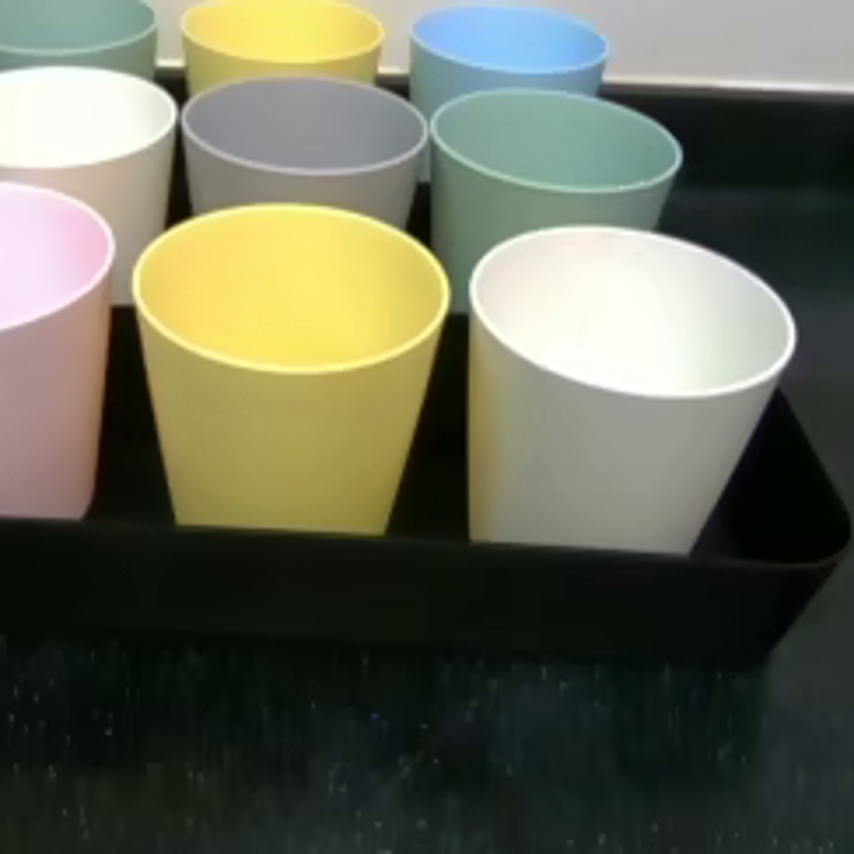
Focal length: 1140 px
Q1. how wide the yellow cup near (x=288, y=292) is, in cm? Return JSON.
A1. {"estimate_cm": 6.5}

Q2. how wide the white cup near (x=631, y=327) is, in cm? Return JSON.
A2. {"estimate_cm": 6.5}

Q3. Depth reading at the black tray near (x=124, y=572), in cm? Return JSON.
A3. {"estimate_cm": 27.5}

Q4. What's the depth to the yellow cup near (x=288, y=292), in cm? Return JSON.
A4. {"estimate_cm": 30.4}

